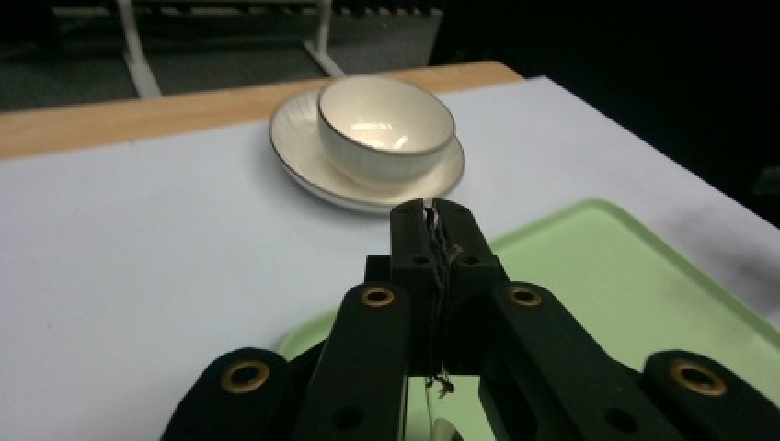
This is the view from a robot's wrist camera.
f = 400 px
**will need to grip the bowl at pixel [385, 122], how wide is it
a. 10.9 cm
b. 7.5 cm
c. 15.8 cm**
a

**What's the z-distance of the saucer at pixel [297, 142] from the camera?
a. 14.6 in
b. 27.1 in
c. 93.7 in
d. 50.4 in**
a

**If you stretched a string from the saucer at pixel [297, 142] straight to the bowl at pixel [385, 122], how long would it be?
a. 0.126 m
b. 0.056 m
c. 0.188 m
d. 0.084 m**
d

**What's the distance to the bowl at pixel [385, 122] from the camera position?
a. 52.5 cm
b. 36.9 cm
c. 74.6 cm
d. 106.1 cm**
b

